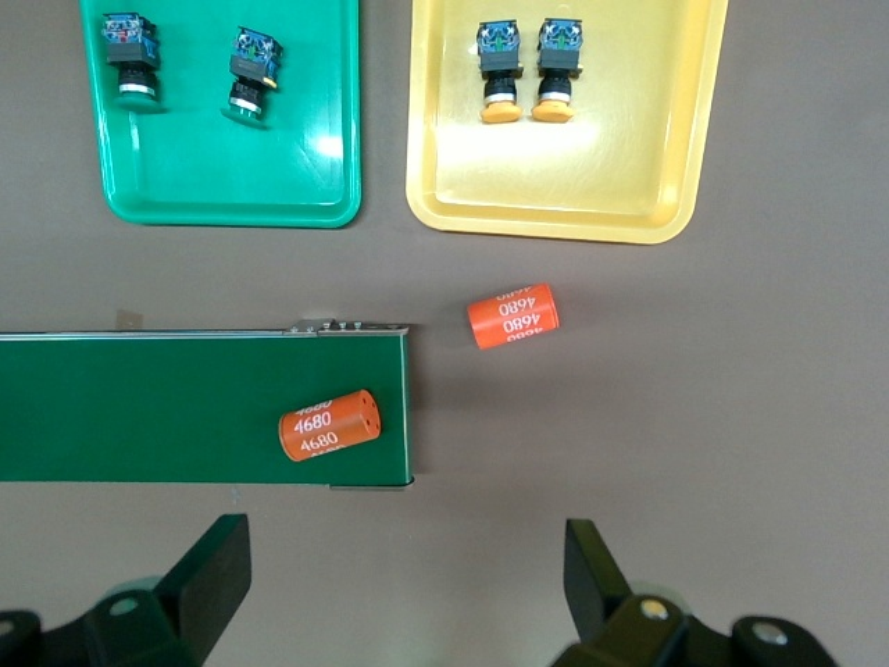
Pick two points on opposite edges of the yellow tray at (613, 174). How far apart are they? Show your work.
Real size ≈ 27.0 cm
Edges: (410, 111), (707, 122)
Size in the image = sqrt((707 - 410)^2 + (122 - 111)^2) = 297 px
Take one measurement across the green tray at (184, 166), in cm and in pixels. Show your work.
Real size ≈ 25.2 cm
Edges: (95, 113), (359, 113)
Size in the image = 359 - 95 = 264 px
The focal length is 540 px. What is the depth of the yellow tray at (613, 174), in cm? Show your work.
Distance from the camera = focal length * real size / size in the image = 540 * 27.0 / 297 = 49.1 cm
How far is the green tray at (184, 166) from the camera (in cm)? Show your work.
Distance from the camera = focal length * real size / size in the image = 540 * 25.2 / 264 = 51.5 cm
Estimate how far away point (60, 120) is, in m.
0.529
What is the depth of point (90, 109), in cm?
52.5
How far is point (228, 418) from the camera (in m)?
0.516
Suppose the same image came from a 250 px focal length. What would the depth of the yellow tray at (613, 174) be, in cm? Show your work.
Distance from the camera = focal length * real size / size in the image = 250 * 27.0 / 297 = 22.7 cm
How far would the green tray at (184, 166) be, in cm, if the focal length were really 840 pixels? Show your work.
Distance from the camera = focal length * real size / size in the image = 840 * 25.2 / 264 = 80.2 cm
